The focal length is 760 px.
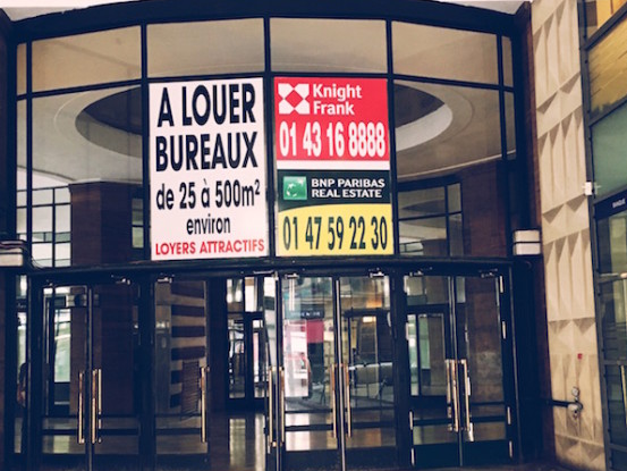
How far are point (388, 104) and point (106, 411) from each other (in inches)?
195

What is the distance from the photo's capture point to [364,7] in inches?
368

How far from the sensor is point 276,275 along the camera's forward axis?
8801 mm

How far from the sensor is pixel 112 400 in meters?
8.70

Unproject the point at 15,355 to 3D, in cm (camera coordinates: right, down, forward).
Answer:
(-365, 147, 913)

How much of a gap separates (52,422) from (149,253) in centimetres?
234

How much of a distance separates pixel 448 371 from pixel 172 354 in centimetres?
328

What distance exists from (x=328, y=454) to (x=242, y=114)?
411cm

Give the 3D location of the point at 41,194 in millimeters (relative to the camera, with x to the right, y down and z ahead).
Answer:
(-3451, -516, 9526)

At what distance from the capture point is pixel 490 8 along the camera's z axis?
9929 millimetres

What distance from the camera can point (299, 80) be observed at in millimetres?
9127

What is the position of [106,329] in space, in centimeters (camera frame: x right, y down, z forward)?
(-248, 113, 896)

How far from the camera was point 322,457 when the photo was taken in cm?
867

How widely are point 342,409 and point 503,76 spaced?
476 cm

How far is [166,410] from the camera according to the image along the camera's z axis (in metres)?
8.70

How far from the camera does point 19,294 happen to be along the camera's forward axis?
9253 millimetres

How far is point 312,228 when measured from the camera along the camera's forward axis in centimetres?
887

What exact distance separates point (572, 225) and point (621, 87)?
1.68 m
